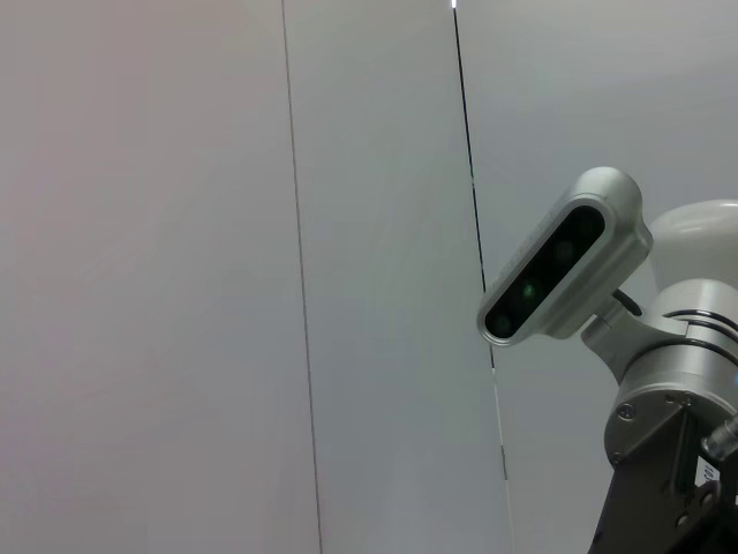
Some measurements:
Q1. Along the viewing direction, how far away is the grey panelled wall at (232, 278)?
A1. Approx. 23.0 inches.

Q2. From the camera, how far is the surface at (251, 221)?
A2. Approx. 24.2 inches.

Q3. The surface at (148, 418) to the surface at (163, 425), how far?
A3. Approx. 0.5 inches.

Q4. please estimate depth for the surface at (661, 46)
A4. Approx. 33.1 inches.

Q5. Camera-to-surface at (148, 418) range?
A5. Approx. 19.5 inches.

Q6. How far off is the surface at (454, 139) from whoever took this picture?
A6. Approx. 37.4 inches.

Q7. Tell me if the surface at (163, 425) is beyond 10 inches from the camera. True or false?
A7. True.

